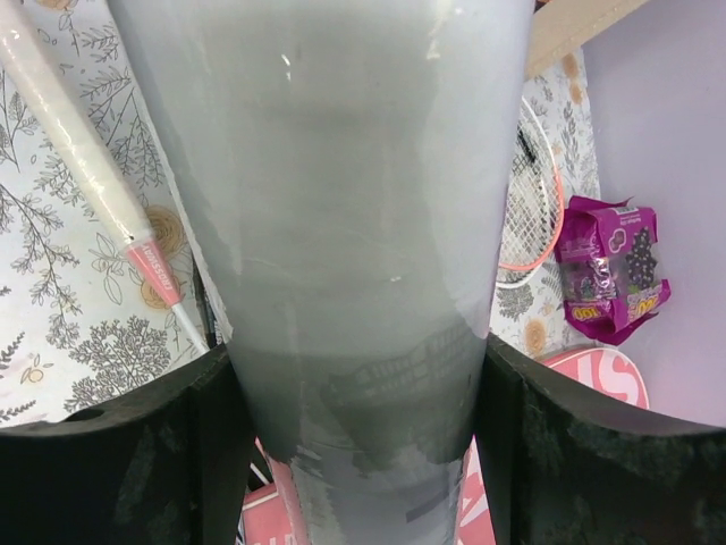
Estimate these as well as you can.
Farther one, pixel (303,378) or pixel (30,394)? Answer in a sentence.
Pixel (30,394) sits farther back.
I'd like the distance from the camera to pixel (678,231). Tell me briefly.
0.563 m from the camera.
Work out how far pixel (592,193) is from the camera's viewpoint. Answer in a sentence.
Its depth is about 0.624 m.
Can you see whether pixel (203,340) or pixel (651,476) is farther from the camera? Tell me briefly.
Pixel (203,340).
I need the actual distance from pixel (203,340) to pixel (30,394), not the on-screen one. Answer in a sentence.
They're about 0.106 m apart.
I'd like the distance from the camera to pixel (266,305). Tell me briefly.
About 0.079 m.
